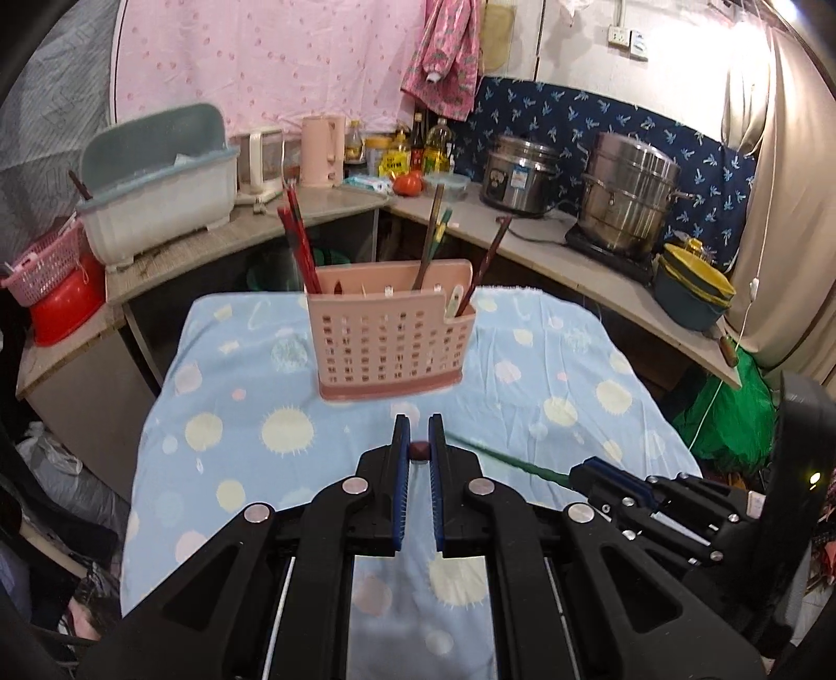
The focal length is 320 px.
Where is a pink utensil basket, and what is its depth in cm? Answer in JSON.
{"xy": [379, 343], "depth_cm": 33.9}
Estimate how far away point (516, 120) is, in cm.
103.6
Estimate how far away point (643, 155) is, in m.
0.56
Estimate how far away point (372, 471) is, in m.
0.09
